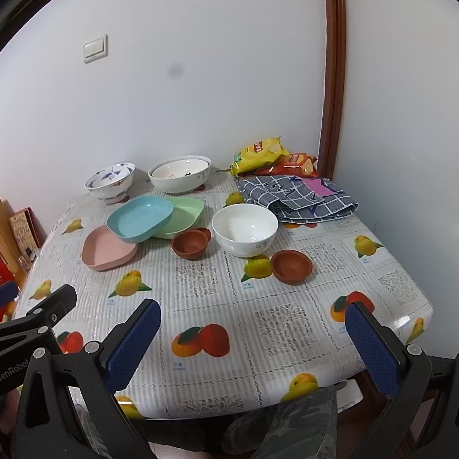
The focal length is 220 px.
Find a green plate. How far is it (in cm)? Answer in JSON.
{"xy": [186, 211], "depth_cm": 52.6}
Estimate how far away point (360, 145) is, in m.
0.619
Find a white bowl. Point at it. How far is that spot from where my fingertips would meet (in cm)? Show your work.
Where the fingertips would meet: pixel (255, 299), depth ~ 12.9 cm
White bowl: pixel (244, 229), depth ~ 45.2 cm
Ahead = object depth - fingertip depth = 45.2 - 12.9 = 32.3 cm
Right of the fingertips ~ -2.1 cm
Down from the fingertips ~ -5.8 cm
Straight-line distance = sqrt(ahead**2 + right**2 + down**2) = sqrt(32.3**2 + (-2.1)**2 + (-5.8)**2) = 32.9 cm
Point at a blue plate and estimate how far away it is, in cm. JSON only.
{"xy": [147, 214], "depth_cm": 46.1}
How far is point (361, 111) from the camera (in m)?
0.562
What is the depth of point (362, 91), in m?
0.519
